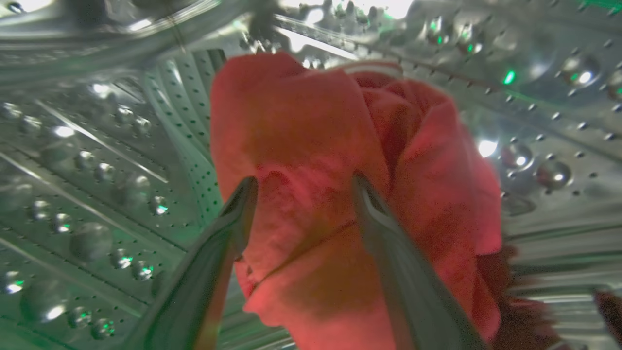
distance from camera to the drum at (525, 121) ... 8.7 inches.
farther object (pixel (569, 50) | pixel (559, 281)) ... Pixel (559, 281).
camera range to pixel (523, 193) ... 9.4 inches.
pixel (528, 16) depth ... 7.5 inches.
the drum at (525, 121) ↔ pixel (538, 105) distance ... 0.7 inches.
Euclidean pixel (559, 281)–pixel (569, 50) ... 8.6 inches.
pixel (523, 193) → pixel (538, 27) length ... 6.1 inches.
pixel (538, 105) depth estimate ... 8.3 inches.
